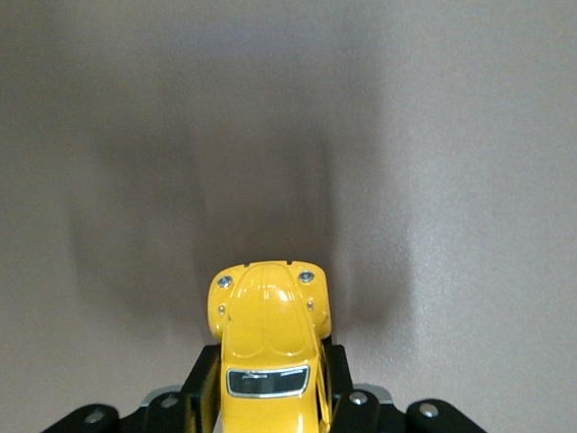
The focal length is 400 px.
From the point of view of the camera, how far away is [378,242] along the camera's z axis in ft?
0.52

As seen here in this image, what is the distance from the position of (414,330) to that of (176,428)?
0.10m

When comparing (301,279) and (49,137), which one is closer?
(301,279)

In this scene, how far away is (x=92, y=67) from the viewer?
0.538 ft

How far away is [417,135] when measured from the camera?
5.98 inches

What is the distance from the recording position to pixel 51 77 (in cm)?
16.7

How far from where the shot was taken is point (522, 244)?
152 millimetres

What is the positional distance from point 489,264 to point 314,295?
0.243 feet

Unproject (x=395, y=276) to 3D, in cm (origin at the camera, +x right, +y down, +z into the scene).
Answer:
(4.4, 2.5, 16.0)

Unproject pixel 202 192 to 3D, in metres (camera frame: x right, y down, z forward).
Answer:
(-0.036, -0.010, 0.166)

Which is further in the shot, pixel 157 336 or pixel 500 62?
pixel 157 336

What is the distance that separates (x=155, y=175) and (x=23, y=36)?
78 mm

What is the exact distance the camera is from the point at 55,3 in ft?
0.53

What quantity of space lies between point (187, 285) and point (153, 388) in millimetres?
53

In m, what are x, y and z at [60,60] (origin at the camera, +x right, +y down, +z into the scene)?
(-0.094, -0.065, 0.165)

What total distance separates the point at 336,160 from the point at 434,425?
0.321ft

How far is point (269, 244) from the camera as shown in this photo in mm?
165

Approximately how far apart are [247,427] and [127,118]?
0.13m

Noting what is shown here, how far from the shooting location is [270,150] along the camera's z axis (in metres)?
0.16

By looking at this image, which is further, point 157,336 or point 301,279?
point 157,336

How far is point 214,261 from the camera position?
169 mm
